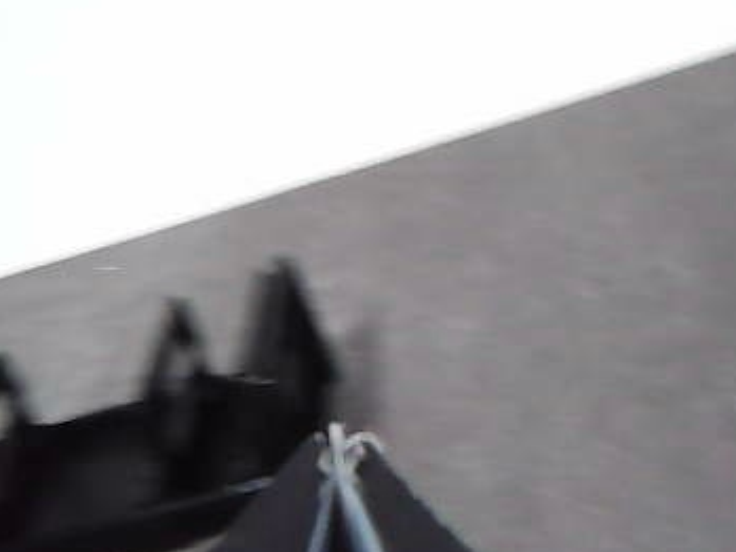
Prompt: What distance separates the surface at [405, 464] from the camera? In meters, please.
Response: around 0.444 m

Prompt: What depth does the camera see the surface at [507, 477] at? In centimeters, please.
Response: around 41.4 cm

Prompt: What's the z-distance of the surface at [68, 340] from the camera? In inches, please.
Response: around 27.2 in

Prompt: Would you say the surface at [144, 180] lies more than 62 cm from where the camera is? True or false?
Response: true

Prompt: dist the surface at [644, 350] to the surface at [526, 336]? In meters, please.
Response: around 0.066 m

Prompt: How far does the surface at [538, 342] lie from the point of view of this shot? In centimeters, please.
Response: around 49.5 cm

